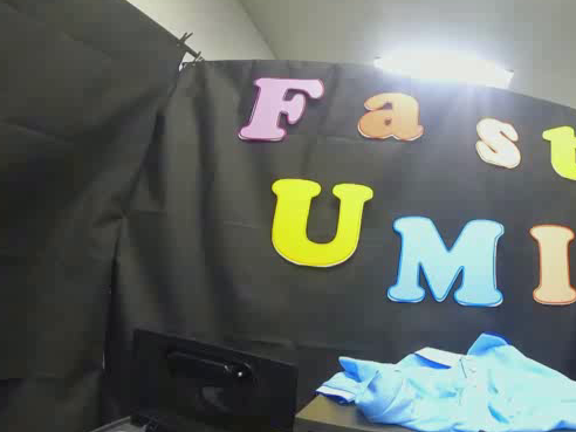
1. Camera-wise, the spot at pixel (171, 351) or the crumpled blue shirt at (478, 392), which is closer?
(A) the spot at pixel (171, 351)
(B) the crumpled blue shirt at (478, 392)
B
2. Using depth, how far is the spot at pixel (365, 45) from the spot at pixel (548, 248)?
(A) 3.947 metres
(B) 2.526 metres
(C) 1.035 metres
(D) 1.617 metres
B
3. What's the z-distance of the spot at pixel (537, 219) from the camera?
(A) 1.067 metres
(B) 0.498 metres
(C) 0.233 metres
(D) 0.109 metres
A
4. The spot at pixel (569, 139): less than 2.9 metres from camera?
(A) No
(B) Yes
B
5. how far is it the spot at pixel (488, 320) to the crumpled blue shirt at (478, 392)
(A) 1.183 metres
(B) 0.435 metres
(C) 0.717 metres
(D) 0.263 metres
C
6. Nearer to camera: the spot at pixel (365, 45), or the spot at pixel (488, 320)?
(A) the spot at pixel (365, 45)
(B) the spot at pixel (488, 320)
B
